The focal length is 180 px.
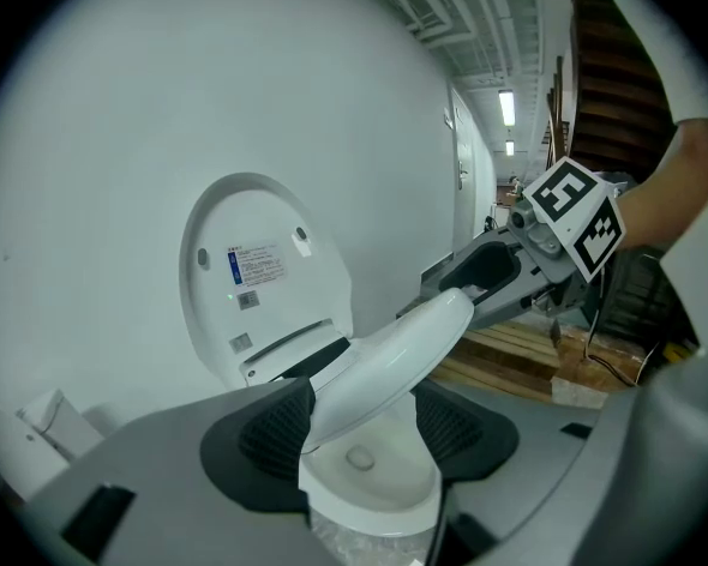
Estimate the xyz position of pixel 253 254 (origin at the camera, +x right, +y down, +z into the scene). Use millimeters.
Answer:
(-259, -74, 436)

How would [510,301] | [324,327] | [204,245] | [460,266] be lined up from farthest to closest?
1. [324,327]
2. [204,245]
3. [460,266]
4. [510,301]

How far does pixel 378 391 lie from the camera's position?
0.273 ft

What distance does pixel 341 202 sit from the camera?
27.56 inches

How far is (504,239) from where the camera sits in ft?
0.546

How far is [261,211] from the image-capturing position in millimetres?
445

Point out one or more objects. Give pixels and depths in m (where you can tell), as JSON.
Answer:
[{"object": "lid", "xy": [263, 278], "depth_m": 0.452}, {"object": "bowl", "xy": [371, 471]}, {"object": "toilet seat", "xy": [388, 356], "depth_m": 0.093}]

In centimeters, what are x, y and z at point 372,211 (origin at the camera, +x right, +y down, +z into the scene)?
(8.9, -34.9, 84.7)

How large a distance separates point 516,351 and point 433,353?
3.546 ft

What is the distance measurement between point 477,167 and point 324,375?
11.462 ft

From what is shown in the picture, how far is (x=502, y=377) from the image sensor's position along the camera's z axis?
2.313 ft

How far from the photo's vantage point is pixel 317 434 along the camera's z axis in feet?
0.260

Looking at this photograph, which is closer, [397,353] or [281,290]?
[397,353]

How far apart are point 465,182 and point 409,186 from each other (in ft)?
4.882

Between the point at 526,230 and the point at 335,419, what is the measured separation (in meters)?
0.223

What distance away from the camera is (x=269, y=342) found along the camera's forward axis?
1.488 feet

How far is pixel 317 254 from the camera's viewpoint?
0.545 m

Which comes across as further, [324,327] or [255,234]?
[324,327]
